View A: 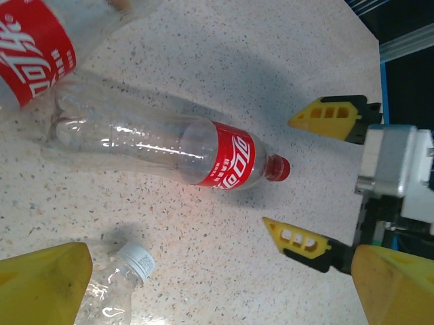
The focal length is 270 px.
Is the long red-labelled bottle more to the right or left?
left
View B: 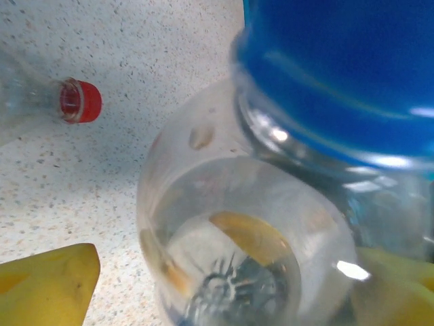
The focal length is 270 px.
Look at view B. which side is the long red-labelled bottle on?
left
